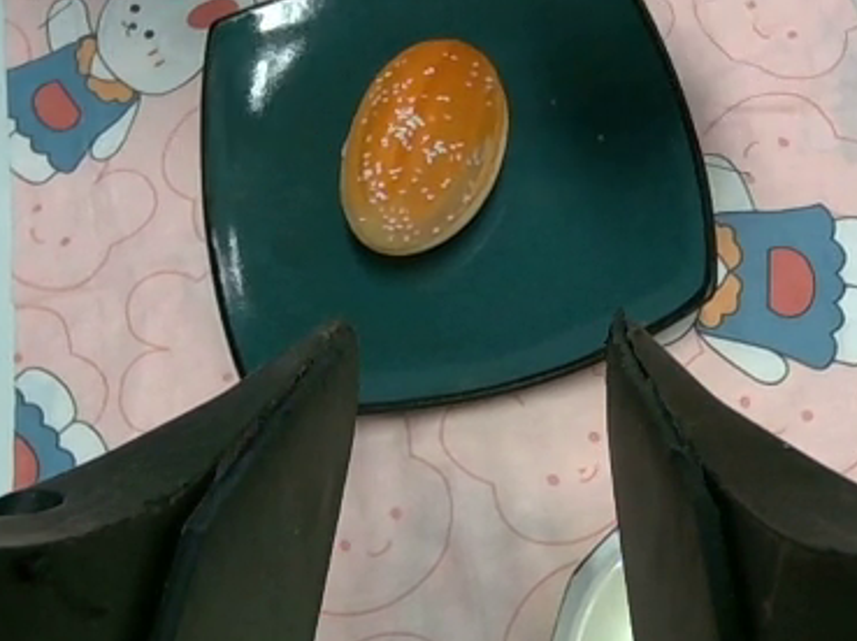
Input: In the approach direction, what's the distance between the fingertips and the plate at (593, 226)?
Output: Roughly 13.2 centimetres ahead of the tips.
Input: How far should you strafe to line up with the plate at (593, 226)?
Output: I'd say 3.3 centimetres to the right.
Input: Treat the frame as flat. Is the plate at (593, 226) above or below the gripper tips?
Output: The plate at (593, 226) appears above the gripper tips in the frame.
